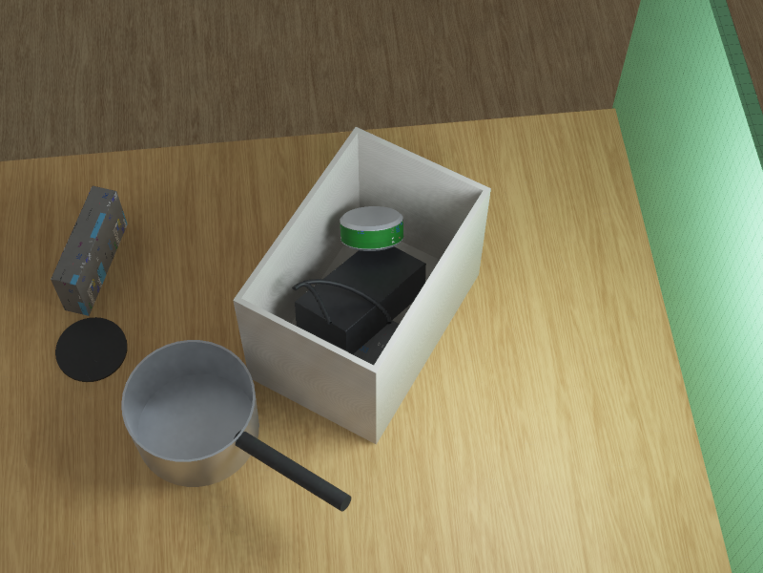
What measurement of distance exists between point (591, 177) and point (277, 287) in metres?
0.543

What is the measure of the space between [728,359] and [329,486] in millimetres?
508

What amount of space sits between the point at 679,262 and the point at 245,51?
64.74 inches

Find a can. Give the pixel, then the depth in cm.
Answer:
[371,228], 164.3 cm

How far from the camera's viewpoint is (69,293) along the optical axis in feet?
5.619

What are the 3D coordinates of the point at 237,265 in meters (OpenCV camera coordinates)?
(-0.208, -0.030, 1.802)

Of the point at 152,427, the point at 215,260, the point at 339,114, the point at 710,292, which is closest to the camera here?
the point at 710,292

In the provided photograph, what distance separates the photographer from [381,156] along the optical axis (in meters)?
1.663

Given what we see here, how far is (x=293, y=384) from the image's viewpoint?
1647 mm

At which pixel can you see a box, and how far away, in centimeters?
[90, 250], 171.0 centimeters

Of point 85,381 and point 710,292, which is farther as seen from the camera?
point 85,381

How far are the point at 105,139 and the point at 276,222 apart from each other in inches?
47.70

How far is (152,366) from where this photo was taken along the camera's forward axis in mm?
1646

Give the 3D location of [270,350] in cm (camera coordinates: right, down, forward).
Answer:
(-14.1, 8.1, 159.1)

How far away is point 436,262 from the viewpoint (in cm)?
180.3

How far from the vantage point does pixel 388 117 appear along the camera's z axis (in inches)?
116.27

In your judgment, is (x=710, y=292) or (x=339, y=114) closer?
(x=710, y=292)

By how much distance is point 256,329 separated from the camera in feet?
5.123

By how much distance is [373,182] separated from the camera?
172.9 cm
